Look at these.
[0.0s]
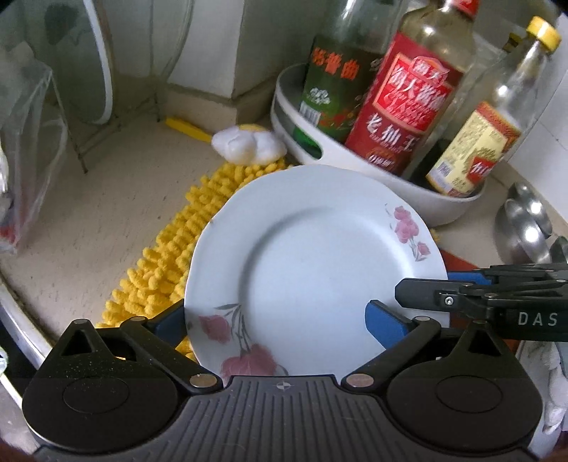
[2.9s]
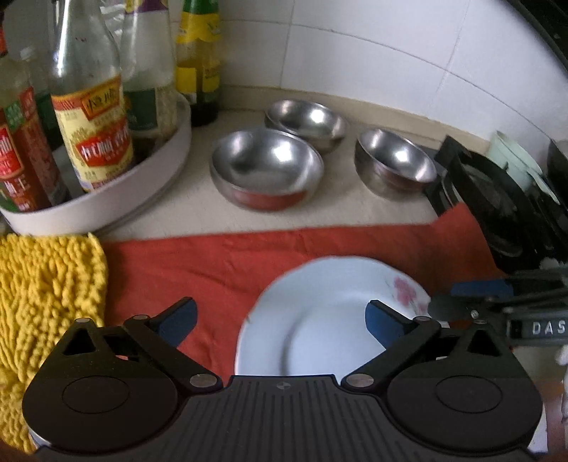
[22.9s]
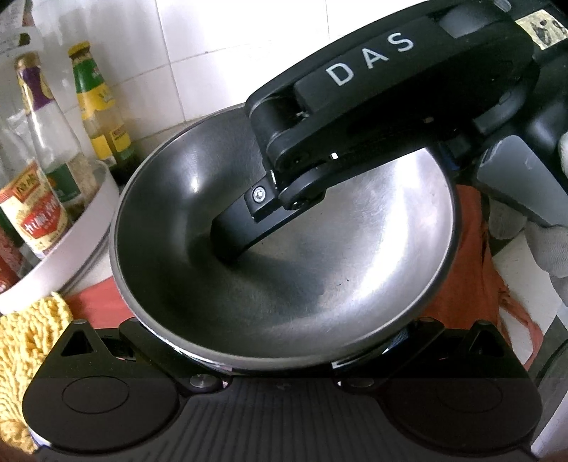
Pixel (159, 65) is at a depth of 36.5 cm.
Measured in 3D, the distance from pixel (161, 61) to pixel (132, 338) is 49.2 cm.
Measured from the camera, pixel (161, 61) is 36.2 cm away.
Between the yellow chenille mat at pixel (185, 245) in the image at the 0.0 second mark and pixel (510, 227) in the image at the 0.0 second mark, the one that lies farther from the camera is pixel (510, 227) in the image at the 0.0 second mark.
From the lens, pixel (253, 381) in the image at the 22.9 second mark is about 6.0 cm away.
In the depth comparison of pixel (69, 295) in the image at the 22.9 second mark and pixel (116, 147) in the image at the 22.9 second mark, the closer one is pixel (69, 295) in the image at the 22.9 second mark.
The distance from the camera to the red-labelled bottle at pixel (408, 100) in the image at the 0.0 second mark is 15.4 cm.
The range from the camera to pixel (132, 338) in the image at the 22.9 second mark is 7.6 cm.
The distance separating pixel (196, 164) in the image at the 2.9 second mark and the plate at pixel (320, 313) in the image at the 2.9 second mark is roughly 23.6 cm.
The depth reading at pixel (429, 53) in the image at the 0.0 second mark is 12.1 cm.
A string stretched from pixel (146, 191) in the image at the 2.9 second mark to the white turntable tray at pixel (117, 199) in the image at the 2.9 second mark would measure 3.5 cm.
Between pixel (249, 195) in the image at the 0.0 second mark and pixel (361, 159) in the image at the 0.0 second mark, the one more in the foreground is pixel (249, 195) in the image at the 0.0 second mark.
